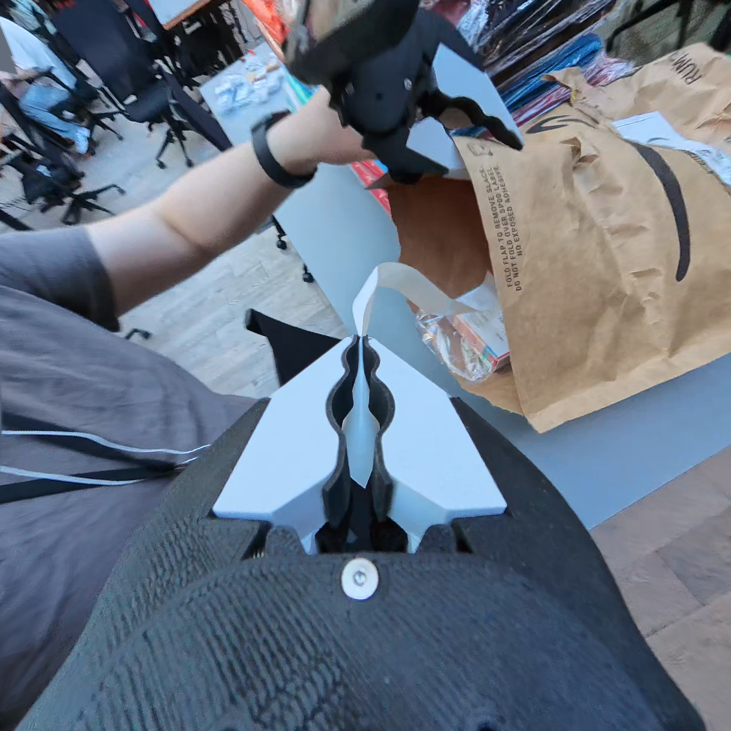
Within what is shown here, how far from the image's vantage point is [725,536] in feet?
3.290

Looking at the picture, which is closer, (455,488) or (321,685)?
(321,685)

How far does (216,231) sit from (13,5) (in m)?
5.584

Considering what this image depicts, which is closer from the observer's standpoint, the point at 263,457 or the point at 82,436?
the point at 263,457

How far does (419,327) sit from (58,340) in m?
0.396

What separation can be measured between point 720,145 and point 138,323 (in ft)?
9.308

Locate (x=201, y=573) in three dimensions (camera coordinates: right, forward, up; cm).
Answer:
(-2.9, 5.4, -3.7)

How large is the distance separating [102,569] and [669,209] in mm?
626

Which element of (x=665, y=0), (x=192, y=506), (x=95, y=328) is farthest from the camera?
(x=665, y=0)

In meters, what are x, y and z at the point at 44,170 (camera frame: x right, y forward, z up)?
(-2.765, 2.640, 1.680)

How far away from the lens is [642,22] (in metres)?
1.938

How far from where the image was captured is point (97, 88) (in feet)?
10.973

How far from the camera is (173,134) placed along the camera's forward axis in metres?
2.963

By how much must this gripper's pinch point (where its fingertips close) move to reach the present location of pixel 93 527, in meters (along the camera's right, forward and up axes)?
(-0.242, 0.121, -0.158)

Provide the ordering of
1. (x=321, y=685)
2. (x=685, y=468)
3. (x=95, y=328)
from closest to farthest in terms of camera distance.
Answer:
(x=321, y=685) → (x=95, y=328) → (x=685, y=468)

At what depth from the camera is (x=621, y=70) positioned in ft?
1.489

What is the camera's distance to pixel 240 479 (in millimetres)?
71

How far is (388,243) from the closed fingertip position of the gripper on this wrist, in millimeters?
649

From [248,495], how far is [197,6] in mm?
3426

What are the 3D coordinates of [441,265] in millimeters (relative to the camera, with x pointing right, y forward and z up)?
(98, 396, 130)

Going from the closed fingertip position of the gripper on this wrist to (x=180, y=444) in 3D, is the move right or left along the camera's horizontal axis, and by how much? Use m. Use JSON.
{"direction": "left", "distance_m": 0.213}

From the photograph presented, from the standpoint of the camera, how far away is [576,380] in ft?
1.051

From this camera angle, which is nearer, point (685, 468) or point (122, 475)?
point (122, 475)

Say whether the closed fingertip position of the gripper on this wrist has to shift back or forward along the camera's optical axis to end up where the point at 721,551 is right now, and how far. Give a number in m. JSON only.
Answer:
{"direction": "forward", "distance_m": 0.840}

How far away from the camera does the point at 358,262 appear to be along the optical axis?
0.740 metres

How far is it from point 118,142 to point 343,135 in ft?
16.444

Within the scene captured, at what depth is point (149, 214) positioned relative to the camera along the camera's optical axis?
0.365m
